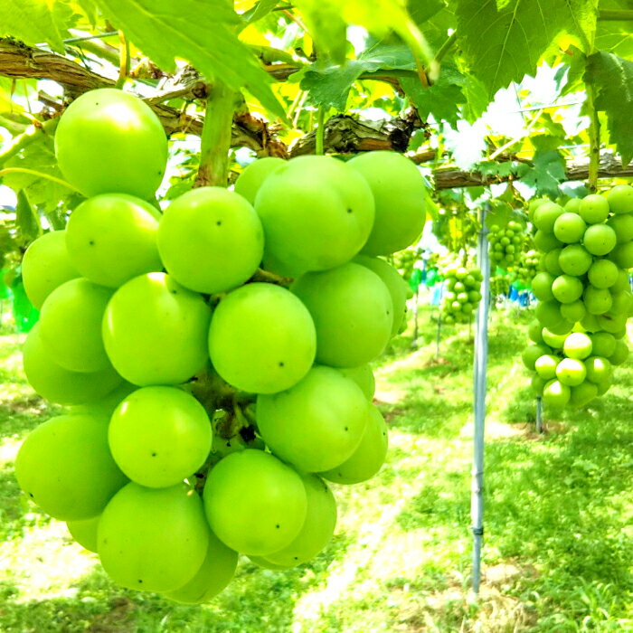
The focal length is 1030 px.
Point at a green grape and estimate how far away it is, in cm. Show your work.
Pixel: (315, 213)
Edges: (265, 258), (355, 171)
Span in the image = √((355 − 265)² + (258 − 171)²) = 125 px
Actual span ≈ 3.3 cm
Distance = focal length × actual span / span in the image = 1030 × 3.3 / 125 = 27.2 cm
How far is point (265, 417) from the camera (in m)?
0.28
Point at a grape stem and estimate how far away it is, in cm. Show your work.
Pixel: (216, 136)
Edges: (211, 185), (222, 83)
Span in the image = √((222 − 211)² + (185 − 83)²) = 103 px
Actual span ≈ 3.0 cm
Distance = focal length × actual span / span in the image = 1030 × 3.0 / 103 = 30.0 cm
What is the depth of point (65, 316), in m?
0.28
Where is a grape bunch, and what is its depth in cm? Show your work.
Pixel: (207, 349)
Edges: (164, 591), (247, 168)
Span in the image = √((247 − 164)² + (591 − 168)²) = 431 px
Actual span ≈ 11.7 cm
Distance = focal length × actual span / span in the image = 1030 × 11.7 / 431 = 28.0 cm
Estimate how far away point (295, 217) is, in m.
0.27
